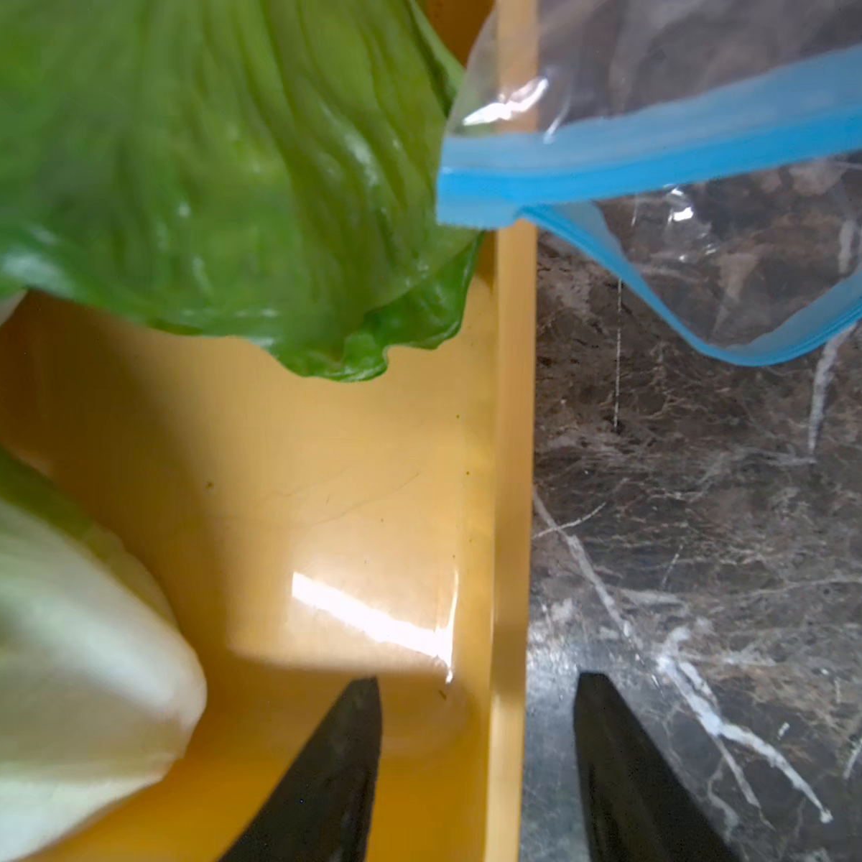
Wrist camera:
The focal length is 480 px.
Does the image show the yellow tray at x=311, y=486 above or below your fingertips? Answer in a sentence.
In the image, the yellow tray at x=311, y=486 is above the fingertips.
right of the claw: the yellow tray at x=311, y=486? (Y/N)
N.
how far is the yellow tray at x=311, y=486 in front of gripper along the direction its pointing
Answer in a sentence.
The forward distance from the fingertips along the gripper's axis to the yellow tray at x=311, y=486 is 0.091 meters.
